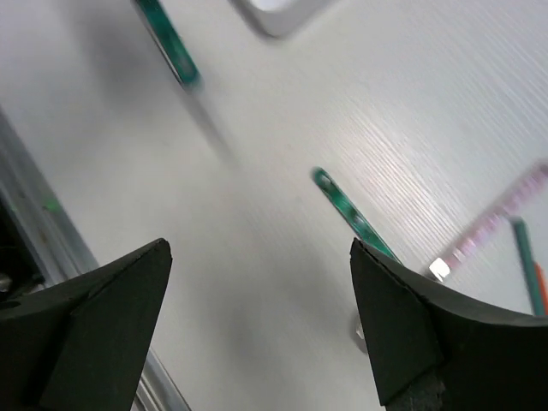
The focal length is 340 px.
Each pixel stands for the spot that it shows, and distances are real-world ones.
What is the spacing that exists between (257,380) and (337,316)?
3.81 inches

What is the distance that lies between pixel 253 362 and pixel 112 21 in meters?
0.373

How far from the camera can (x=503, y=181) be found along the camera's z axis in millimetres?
269

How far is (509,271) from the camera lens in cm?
26.7

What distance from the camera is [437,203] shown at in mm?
279

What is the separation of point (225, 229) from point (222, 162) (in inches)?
2.53

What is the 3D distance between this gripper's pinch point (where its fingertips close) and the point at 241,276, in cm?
17.2

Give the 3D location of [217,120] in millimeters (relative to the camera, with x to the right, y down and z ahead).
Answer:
(-54, -87, 321)

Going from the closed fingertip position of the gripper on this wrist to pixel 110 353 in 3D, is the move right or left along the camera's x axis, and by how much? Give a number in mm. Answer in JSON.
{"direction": "left", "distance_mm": 40}

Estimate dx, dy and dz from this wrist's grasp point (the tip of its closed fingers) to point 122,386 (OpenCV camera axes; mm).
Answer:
(-41, 38, -47)

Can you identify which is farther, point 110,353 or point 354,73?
point 354,73

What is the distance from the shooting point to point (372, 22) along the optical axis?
0.964ft

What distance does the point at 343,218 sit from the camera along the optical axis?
0.967 feet

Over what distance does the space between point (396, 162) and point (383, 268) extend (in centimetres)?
20.1

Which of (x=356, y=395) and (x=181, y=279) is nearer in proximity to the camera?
(x=356, y=395)

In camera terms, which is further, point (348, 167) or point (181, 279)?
point (181, 279)

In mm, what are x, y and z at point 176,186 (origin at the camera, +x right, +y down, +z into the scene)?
(-95, -24, 329)

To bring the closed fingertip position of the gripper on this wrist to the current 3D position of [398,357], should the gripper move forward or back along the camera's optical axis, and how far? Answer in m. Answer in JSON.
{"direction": "back", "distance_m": 0.056}

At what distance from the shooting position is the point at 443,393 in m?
0.072

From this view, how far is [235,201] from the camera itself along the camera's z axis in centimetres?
31.6

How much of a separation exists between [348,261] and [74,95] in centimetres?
33.2

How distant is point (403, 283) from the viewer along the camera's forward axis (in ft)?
0.310

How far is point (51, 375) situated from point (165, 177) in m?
0.277

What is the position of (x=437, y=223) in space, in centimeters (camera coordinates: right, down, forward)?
(13.6, 1.0, 27.9)

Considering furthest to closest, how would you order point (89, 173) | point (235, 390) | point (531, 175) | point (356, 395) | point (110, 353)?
point (89, 173), point (235, 390), point (356, 395), point (531, 175), point (110, 353)

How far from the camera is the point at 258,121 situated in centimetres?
31.3

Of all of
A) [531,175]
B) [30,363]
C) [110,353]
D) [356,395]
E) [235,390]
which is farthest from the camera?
[235,390]
